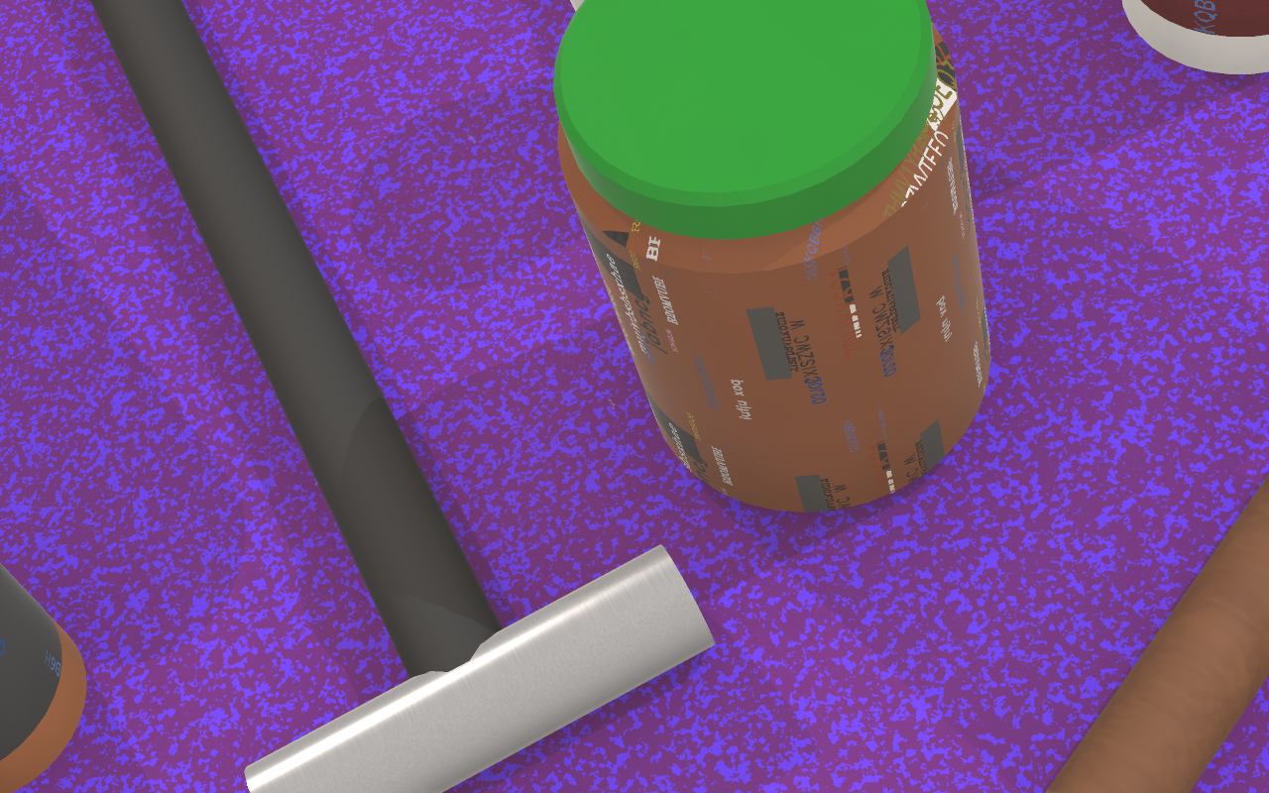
point (319, 345) vs the jar at (781, 235), which is further away Answer: point (319, 345)
point (568, 197) vs point (1205, 490), which is further away Answer: point (568, 197)
point (650, 252) vs point (1234, 430), which is further away Answer: point (1234, 430)
